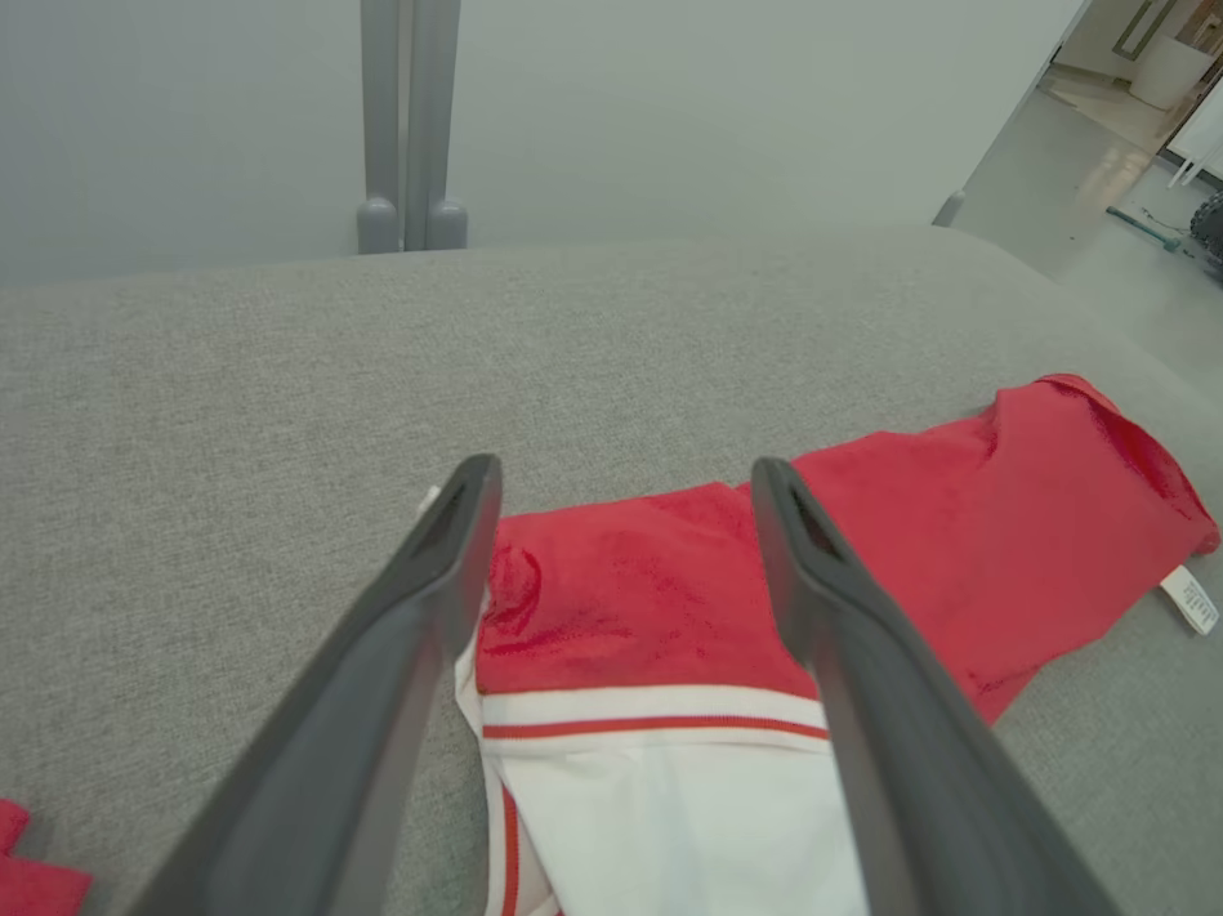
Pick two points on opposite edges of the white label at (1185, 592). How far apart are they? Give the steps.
Physical span ~ 3.5 cm
Opposite edges: (1171, 573), (1212, 628)
Span in pixels = sqrt((1212 - 1171)**2 + (628 - 573)**2) = 69 px
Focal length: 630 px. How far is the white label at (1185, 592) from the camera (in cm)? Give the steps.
Distance from the camera = focal length * physical span / span in pixels = 630 * 3.5 / 69 = 32.0 cm
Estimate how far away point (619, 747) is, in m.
0.19
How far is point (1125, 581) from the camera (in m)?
0.30
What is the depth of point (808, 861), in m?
0.18
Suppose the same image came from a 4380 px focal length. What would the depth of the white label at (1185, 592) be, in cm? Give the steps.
Distance from the camera = focal length * physical span / span in pixels = 4380 * 3.5 / 69 = 222.2 cm
